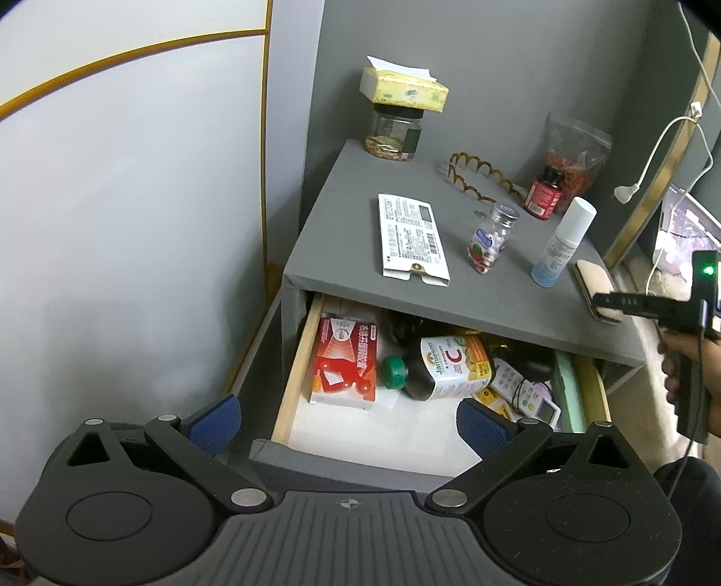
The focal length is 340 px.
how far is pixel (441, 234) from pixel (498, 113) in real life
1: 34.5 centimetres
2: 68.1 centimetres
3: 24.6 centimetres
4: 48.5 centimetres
1

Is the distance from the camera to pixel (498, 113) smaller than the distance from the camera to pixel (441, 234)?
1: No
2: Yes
1

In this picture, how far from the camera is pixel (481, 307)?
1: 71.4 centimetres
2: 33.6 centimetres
2

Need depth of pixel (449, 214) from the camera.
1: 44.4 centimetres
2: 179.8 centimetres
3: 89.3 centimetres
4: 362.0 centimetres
1

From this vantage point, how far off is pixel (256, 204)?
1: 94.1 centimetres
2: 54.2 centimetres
2

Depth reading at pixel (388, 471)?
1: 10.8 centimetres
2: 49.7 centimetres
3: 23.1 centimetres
3

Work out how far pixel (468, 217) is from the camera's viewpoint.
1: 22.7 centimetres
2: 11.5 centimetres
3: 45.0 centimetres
3

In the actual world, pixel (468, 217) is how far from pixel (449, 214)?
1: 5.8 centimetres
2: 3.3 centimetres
2

